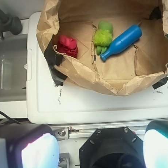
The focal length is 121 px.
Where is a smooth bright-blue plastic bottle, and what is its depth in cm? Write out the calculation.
Position in the image: (121, 42)
Opposite edges: (100, 58), (140, 28)
Apparent span = sqrt((140 - 100)**2 + (58 - 28)**2) = 50 px
Actual span ~ 11.1 cm
Depth = focal length * actual span / apparent span = 121 * 11.1 / 50 = 26.9 cm
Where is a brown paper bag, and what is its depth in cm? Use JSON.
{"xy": [95, 78], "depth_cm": 16.6}
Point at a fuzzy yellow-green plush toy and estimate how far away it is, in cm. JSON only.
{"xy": [103, 36], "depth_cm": 26.6}
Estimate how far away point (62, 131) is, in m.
0.281
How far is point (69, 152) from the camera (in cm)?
28.2
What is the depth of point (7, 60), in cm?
35.5
